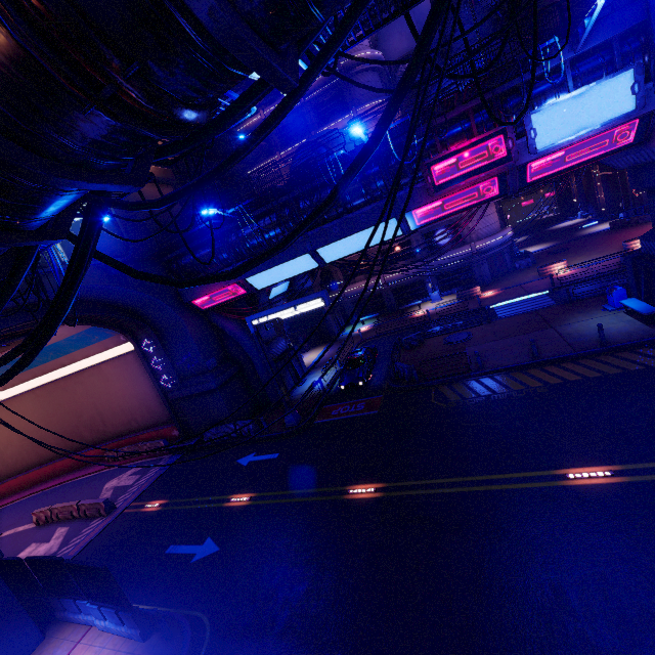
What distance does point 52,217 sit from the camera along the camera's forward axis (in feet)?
13.8

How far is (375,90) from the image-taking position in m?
4.06

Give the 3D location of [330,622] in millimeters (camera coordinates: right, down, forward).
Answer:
(69, 7924, 8789)

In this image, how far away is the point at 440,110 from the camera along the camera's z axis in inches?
523

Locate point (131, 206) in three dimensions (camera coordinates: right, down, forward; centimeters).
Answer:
(-244, -151, 407)

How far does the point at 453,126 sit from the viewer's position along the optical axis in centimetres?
1452

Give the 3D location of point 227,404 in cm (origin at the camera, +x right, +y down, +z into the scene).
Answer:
(-687, 532, 2255)

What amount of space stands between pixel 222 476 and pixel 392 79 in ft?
152

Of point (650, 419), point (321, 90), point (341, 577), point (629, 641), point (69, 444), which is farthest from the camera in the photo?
point (321, 90)

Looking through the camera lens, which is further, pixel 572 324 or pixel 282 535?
pixel 572 324

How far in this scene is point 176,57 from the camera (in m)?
2.22

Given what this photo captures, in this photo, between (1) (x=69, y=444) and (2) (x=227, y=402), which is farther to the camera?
(1) (x=69, y=444)

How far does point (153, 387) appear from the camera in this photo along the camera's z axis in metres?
25.3

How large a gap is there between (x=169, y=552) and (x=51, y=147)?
1625 cm

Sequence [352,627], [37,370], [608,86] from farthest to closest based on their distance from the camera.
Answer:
[37,370] > [608,86] > [352,627]

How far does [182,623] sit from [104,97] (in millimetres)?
13712

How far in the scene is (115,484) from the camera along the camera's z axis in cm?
2239

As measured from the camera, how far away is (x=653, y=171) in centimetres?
1495

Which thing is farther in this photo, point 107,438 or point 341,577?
point 107,438

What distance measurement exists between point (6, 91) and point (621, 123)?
59.2 ft

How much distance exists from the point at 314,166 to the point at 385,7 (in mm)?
19171

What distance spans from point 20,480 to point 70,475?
4945mm

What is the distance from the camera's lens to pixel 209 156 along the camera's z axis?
34.0m
